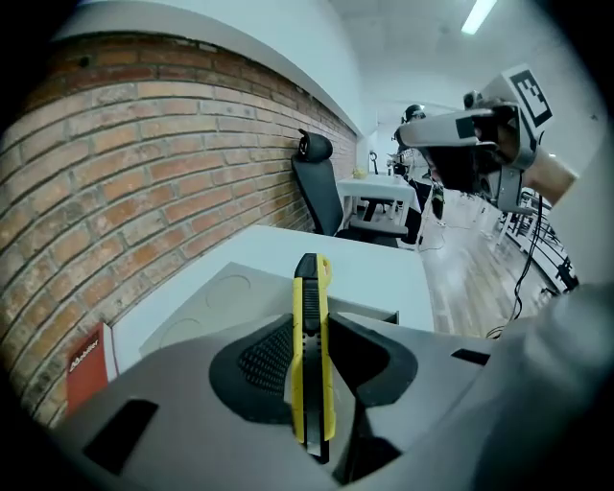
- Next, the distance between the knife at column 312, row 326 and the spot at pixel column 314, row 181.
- It's about 28.2 in.
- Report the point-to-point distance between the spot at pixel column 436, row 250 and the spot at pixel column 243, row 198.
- 86.3 in or so.
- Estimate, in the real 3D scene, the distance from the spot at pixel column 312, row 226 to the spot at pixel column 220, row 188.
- Looks like 29.5 in.
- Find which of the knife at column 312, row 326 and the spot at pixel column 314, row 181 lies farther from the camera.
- That's the spot at pixel column 314, row 181.
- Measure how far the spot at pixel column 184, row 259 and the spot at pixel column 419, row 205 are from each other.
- 68.5 in
